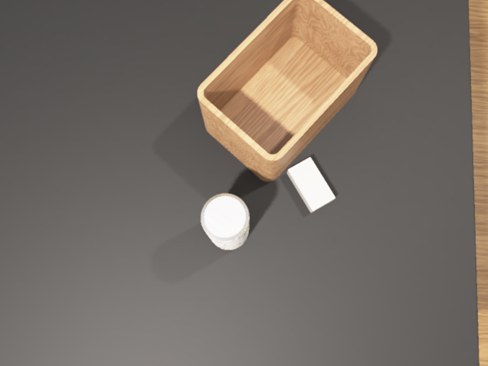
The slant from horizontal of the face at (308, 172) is 0°.
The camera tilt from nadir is 11°.
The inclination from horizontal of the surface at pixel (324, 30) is 90°.
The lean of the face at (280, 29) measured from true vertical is 0°.
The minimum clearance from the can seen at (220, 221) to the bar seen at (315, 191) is 3.2 inches.
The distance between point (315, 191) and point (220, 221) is 6.8 inches.
